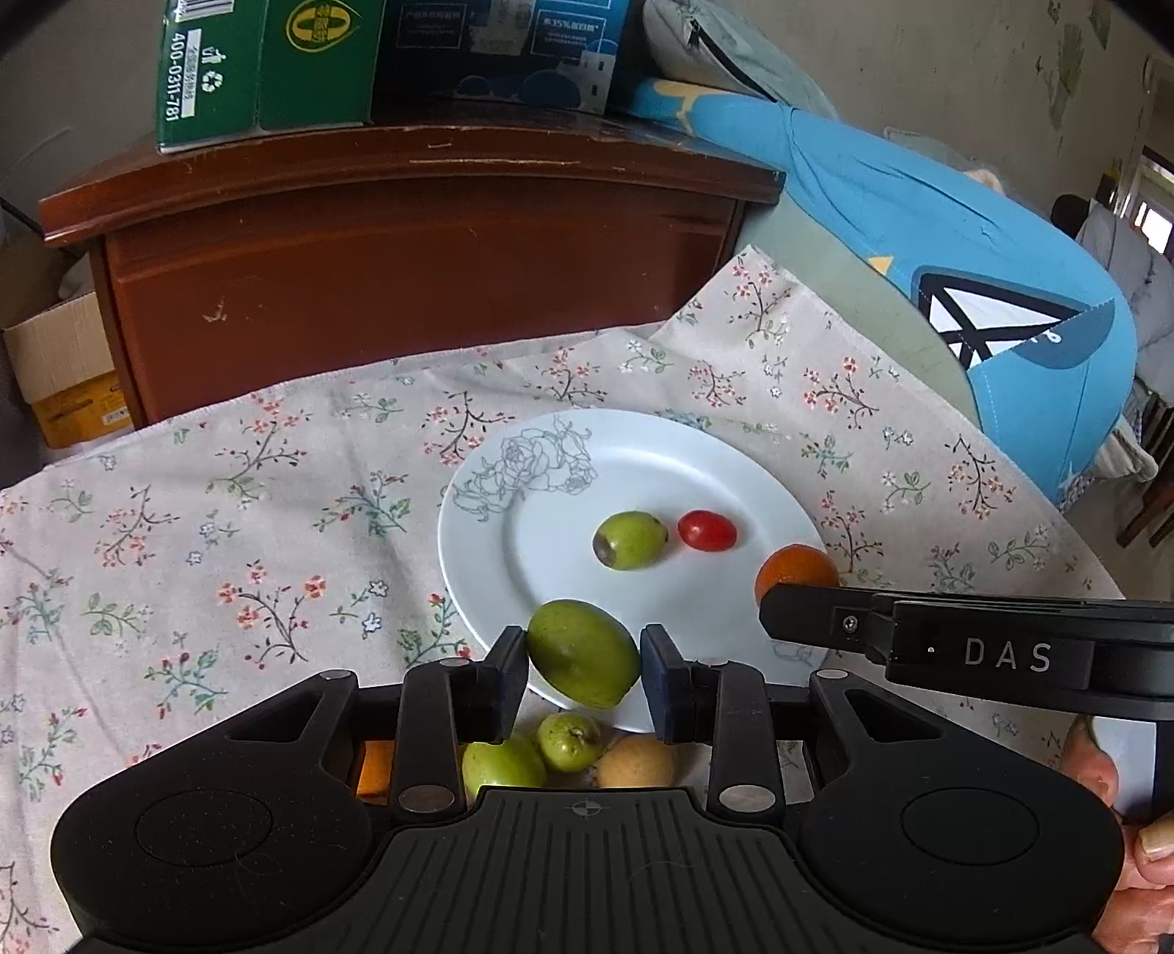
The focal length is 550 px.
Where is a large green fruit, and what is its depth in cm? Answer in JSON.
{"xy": [580, 650], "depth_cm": 14.0}
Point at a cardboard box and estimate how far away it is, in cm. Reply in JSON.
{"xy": [515, 51], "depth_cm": 38.0}
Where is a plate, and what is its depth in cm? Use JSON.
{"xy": [523, 508], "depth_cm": 27.9}
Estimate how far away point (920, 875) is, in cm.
4.2
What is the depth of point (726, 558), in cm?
28.4
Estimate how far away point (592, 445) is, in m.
0.32
